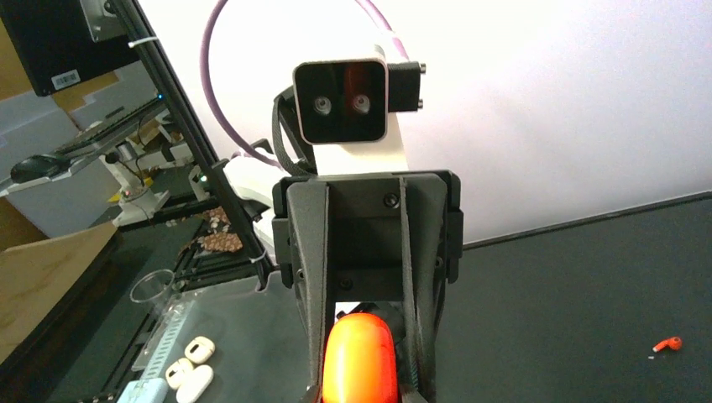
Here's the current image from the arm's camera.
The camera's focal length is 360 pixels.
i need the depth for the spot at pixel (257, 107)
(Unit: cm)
Around 64.8cm
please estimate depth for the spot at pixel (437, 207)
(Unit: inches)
Around 6.1in
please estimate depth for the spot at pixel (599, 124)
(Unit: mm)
Around 663mm
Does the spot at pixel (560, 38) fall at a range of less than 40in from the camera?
Yes
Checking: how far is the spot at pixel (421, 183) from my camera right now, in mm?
Around 163mm
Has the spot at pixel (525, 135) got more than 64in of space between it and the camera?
No
